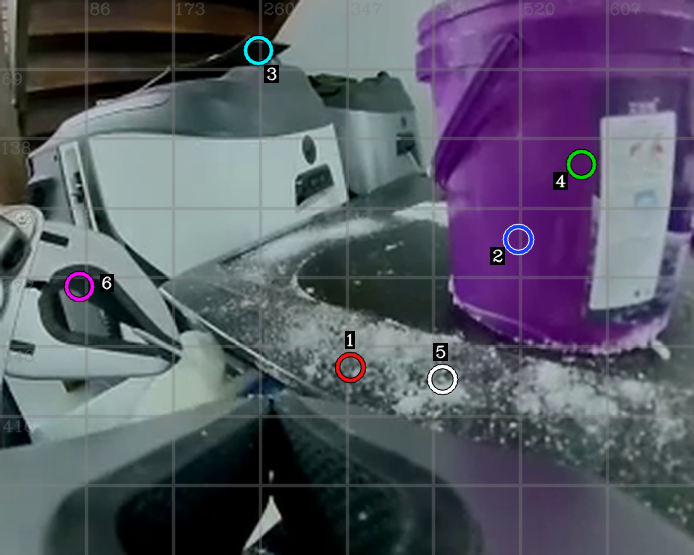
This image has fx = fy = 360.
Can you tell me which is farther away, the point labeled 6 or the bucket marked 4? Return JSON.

{"estimate": "point labeled 6"}

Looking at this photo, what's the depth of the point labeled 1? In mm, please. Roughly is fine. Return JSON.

{"estimate_mm": 179}

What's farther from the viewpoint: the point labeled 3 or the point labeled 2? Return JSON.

{"estimate": "point labeled 3"}

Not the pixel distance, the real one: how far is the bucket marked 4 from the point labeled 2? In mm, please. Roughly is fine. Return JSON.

{"estimate_mm": 46}

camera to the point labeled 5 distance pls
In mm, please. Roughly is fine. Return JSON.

{"estimate_mm": 167}

